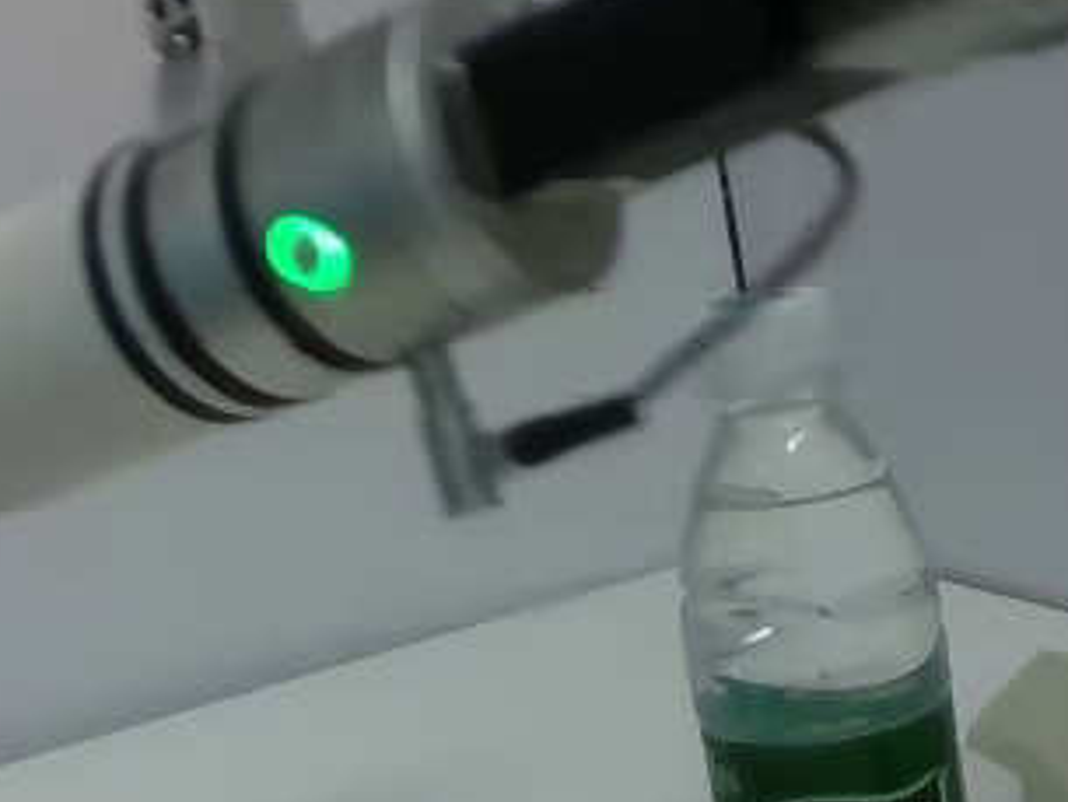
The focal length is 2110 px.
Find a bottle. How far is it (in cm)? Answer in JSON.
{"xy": [814, 611], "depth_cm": 47.1}
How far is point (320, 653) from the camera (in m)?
0.935
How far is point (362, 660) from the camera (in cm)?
93.0
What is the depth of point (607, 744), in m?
0.763
